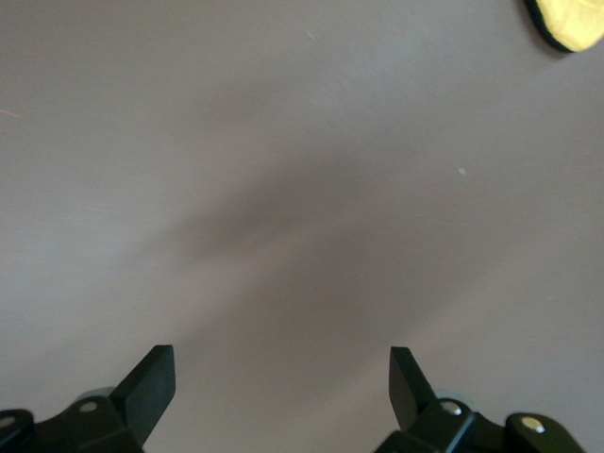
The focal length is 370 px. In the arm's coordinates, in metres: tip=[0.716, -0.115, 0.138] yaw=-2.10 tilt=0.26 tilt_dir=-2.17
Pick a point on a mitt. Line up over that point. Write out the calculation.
Mitt: at (567, 24)
Spot straight below the gripper: (248, 290)
Error right in the picture ≈ 0.291 m
Error up in the picture ≈ 0.225 m
Picture right, in the arm's axes = (cos(yaw), sin(yaw)) = (cos(-2.10), sin(-2.10)) = (-0.505, -0.863)
Picture up, in the arm's axes = (-sin(yaw), cos(yaw)) = (0.863, -0.505)
Move = error right × picture right + error up × picture up = 0.291 × (-0.505, -0.863) + 0.225 × (0.863, -0.505) = (0.047, -0.365) m
Goal = tip + move = (0.716, -0.115) + (0.047, -0.365) = (0.763, -0.480) m
Distance to move = √(0.047² + (-0.365)²) = 0.368 m
Already lined up (within 0.02 m)? 0.368 ≥ 0.02, so no
